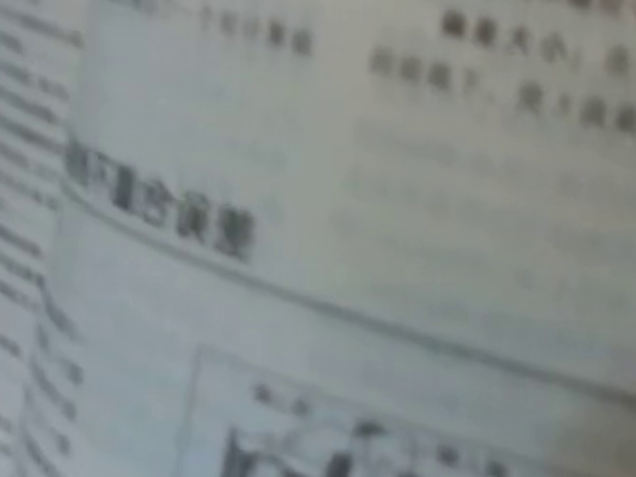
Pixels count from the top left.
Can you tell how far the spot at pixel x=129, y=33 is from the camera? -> roughly 20.4 cm
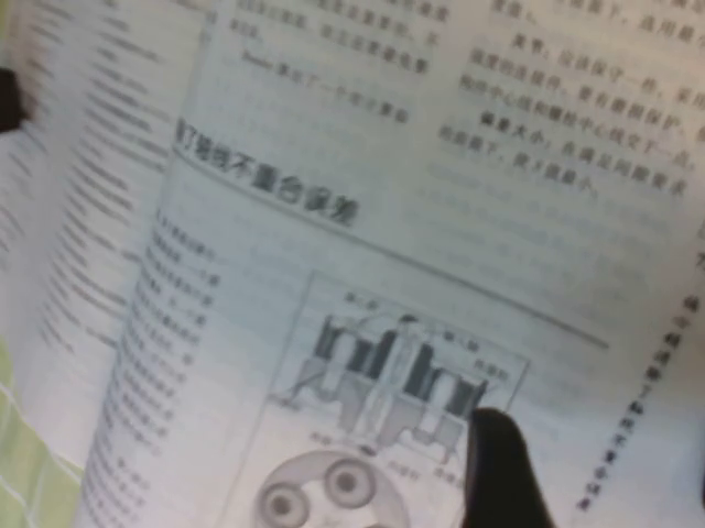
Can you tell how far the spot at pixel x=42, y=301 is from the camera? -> roughly 25.3 cm
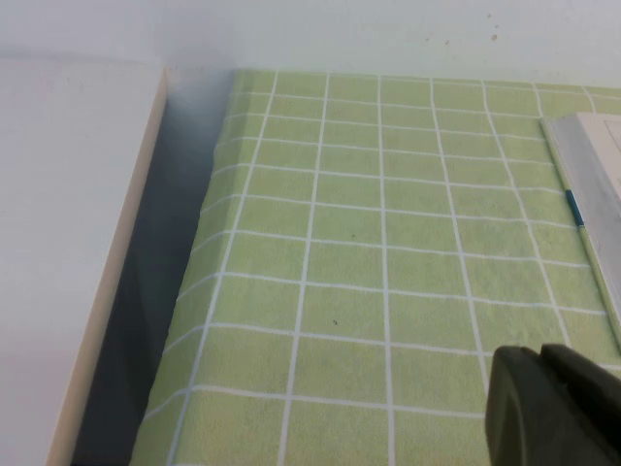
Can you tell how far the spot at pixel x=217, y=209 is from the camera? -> roughly 41.4 cm
